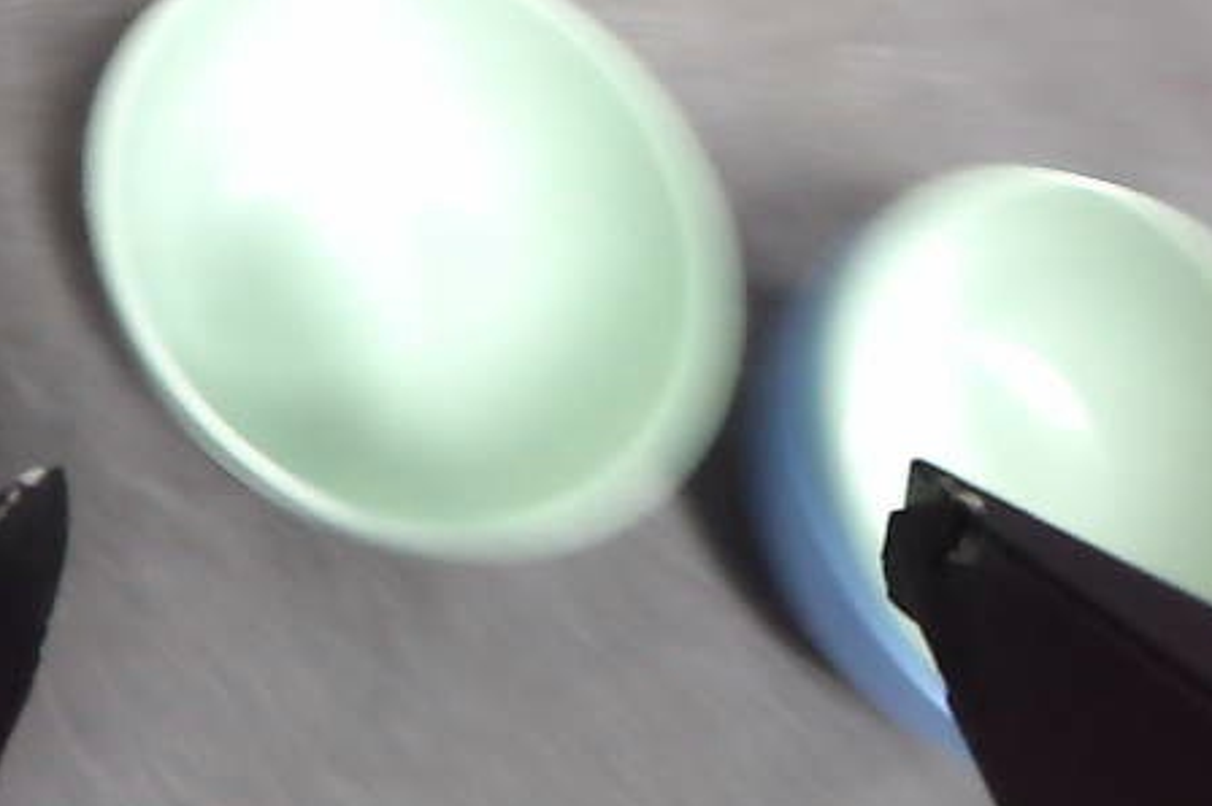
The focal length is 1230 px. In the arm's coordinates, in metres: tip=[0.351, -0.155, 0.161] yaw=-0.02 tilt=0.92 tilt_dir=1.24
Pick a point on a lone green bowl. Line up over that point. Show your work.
Lone green bowl: at (412, 231)
Spot straight below the gripper: (220, 717)
Offset right in the picture ~ 0.035 m
Offset up in the picture ~ 0.116 m
Picture right, in the arm's axes = (cos(yaw), sin(yaw)) = (cos(-0.02), sin(-0.02)) = (1.000, -0.020)
Picture up, in the arm's axes = (-sin(yaw), cos(yaw)) = (0.020, 1.000)
Move = offset right * picture right + offset up * picture up = 0.035 * (1.000, -0.020) + 0.116 * (0.020, 1.000) = (0.037, 0.115) m
Goal = tip + move = (0.351, -0.155) + (0.037, 0.115) = (0.388, -0.040) m
Length of the move = sqrt(0.037**2 + 0.115**2) = 0.121 m
Lined up before moving (within 0.02 m)? 0.121 >= 0.02, so no
